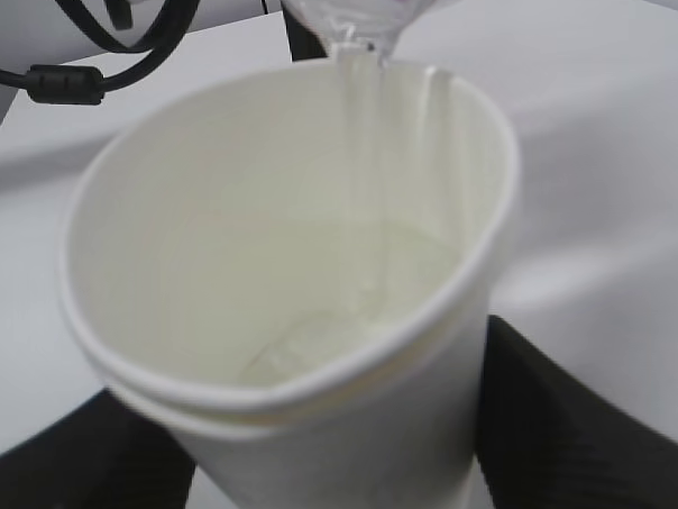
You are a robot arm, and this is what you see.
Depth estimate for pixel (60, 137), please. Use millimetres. 497 mm
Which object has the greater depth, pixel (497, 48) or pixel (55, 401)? pixel (497, 48)
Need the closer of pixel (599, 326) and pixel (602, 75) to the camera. pixel (599, 326)
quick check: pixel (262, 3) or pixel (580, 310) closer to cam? pixel (580, 310)
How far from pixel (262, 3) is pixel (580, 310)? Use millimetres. 649 mm
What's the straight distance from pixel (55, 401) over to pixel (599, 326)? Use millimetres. 238 mm
